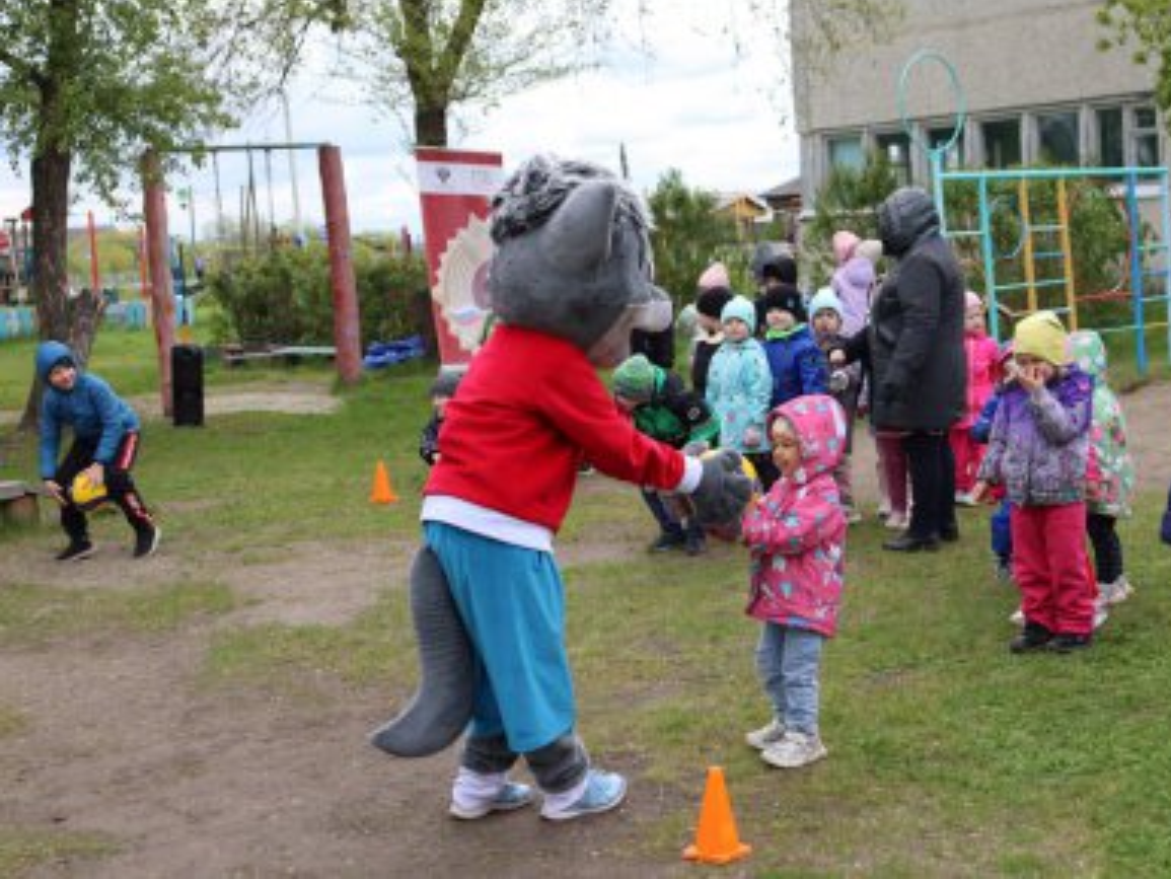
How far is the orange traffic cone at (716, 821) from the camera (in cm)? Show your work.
Opposite edges: (720, 766), (691, 861)
Physical size ≈ 29.1 cm
Size in the image = √((720 - 691)² + (861 - 766)²) = 99 px
Focal length ≈ 1660 px
Depth = focal length · physical size / size in the image = 1660 · 29.1 / 99 = 487.9 cm
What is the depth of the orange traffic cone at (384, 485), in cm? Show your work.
Opposite edges: (377, 462), (391, 503)
Physical size ≈ 31.8 cm
Size in the image = √((391 - 377)² + (503 - 462)²) = 43 px
Depth = focal length · physical size / size in the image = 1660 · 31.8 / 43 = 1227.6 cm
